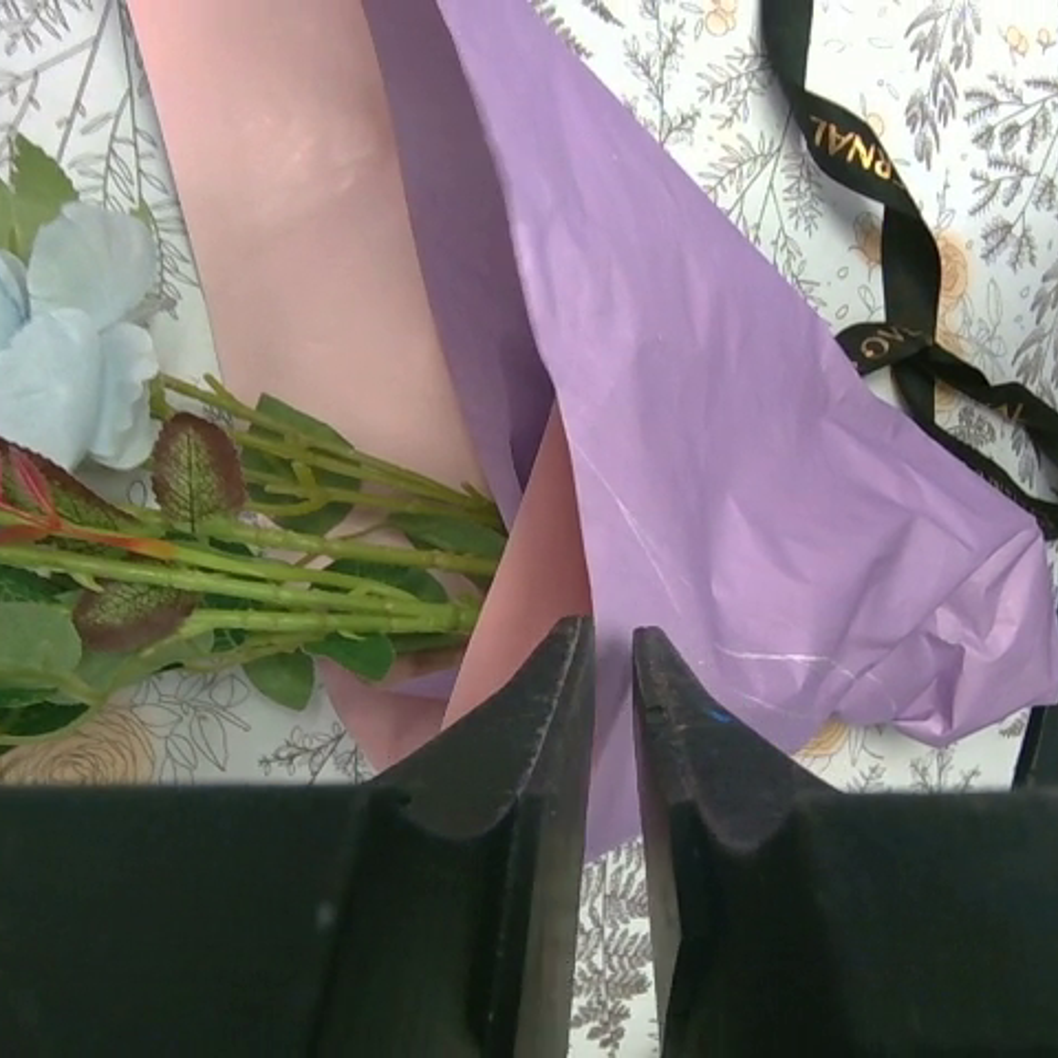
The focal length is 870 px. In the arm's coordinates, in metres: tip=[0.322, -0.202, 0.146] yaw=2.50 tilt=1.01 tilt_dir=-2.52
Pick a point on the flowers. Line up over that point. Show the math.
Flowers: pixel (65, 353)
Spot straight below the gripper: (604, 640)
Offset right in the picture: about -0.090 m
Offset up in the picture: about 0.054 m
Picture right, in the arm's axes = (cos(yaw), sin(yaw)) = (cos(2.50), sin(2.50)) = (-0.801, 0.598)
Picture up, in the arm's axes = (-sin(yaw), cos(yaw)) = (-0.598, -0.801)
Move = offset right * picture right + offset up * picture up = -0.090 * (-0.801, 0.598) + 0.054 * (-0.598, -0.801) = (0.040, -0.097) m
Target = tip + move = (0.322, -0.202) + (0.040, -0.097) = (0.362, -0.299) m
Length of the move = sqrt(0.040^2 + (-0.097)^2) = 0.105 m
Lined up before the move (within 0.02 m)? 0.105 >= 0.02, so no
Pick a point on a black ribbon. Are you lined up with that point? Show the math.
Black ribbon: pixel (902, 331)
Spot straight below the gripper: (604, 640)
Offset right in the picture: about 0.170 m
Offset up in the picture: about 0.107 m
Picture right, in the arm's axes = (cos(yaw), sin(yaw)) = (cos(2.50), sin(2.50)) = (-0.801, 0.598)
Picture up, in the arm's axes = (-sin(yaw), cos(yaw)) = (-0.598, -0.801)
Move = offset right * picture right + offset up * picture up = 0.170 * (-0.801, 0.598) + 0.107 * (-0.598, -0.801) = (-0.200, 0.016) m
Target = tip + move = (0.322, -0.202) + (-0.200, 0.016) = (0.122, -0.186) m
Length of the move = sqrt((-0.200)^2 + 0.016^2) = 0.201 m
Lined up (within 0.02 m)? 0.201 >= 0.02, so no
